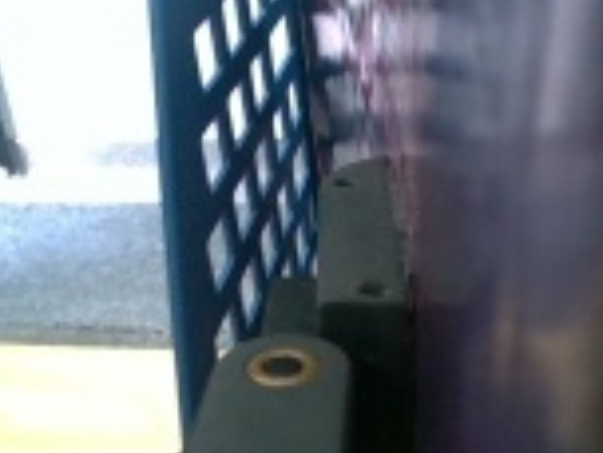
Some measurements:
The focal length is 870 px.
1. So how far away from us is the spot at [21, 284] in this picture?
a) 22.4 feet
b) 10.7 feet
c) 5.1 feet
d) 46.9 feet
c
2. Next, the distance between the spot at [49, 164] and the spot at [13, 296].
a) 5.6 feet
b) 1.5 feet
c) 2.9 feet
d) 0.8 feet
b
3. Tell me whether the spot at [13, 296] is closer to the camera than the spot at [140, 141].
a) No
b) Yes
b
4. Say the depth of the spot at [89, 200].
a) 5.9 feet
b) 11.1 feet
a
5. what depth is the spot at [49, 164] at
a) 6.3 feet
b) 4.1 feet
a
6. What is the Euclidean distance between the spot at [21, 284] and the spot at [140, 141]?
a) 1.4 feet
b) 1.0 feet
a
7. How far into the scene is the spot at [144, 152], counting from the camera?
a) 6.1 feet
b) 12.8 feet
a
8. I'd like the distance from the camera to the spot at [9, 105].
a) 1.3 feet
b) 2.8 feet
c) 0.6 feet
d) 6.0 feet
d
